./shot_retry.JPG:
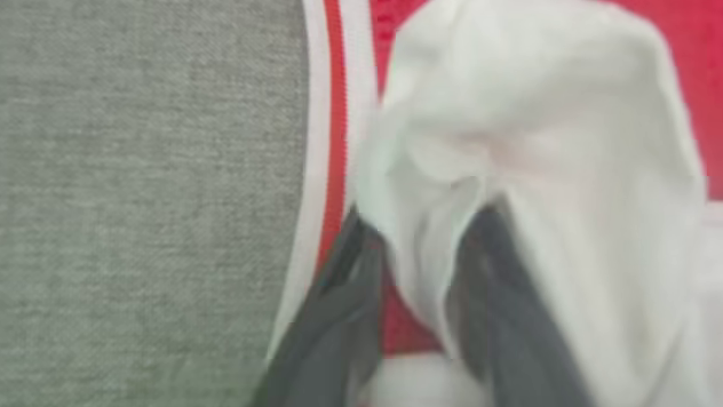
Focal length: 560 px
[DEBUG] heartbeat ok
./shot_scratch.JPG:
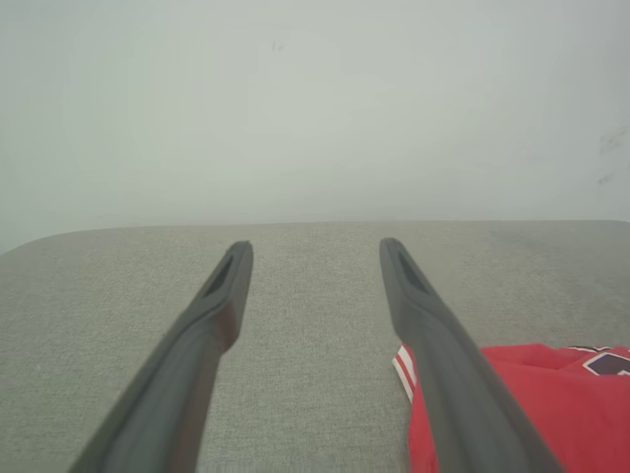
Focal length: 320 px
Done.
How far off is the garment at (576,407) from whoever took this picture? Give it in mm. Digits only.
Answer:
187
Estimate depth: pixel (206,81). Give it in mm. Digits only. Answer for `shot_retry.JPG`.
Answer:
119
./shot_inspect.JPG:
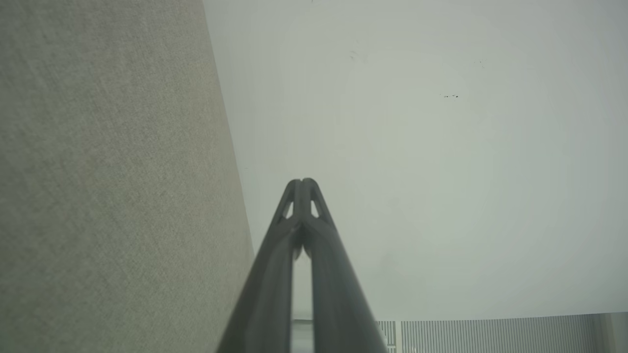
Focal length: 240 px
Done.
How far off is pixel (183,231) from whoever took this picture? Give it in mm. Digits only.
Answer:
254
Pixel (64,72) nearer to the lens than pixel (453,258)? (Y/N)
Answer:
Y
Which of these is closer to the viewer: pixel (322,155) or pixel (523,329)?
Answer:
pixel (322,155)
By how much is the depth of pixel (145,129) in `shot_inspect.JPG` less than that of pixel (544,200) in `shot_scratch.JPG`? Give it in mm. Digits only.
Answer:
525
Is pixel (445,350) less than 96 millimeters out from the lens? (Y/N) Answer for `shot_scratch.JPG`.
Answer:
Y
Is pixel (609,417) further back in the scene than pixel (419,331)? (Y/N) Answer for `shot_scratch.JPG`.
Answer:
Y
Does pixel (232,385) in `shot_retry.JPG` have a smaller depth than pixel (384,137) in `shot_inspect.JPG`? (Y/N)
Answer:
Y
